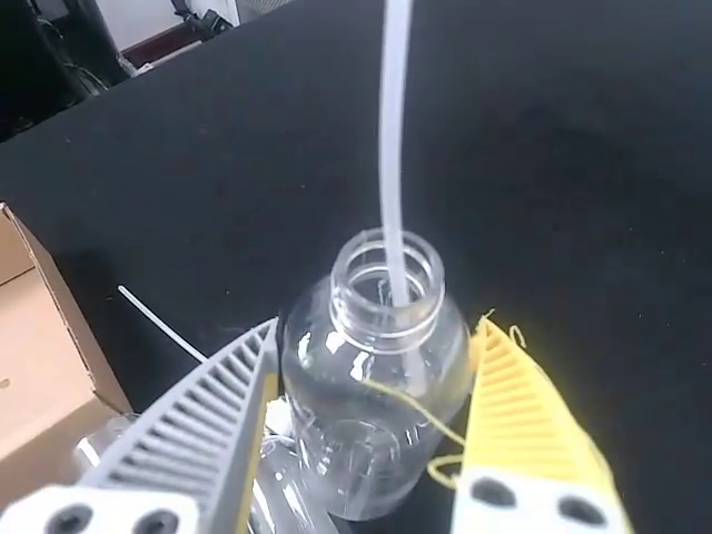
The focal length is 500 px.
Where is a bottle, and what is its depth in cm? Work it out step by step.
Position in the image: (335, 417)
Endpoints: (286, 390), (467, 356)
Size in the image = √((467 − 286)² + (390 − 356)²) = 184 px
Physical size ≈ 4.5 cm
Depth = focal length × physical size / size in the image = 500 × 4.5 / 184 = 12.2 cm
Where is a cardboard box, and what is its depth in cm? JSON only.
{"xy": [60, 392], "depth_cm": 29.6}
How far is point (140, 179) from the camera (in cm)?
41.5
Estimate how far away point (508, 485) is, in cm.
7.7
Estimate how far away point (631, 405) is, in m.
0.261
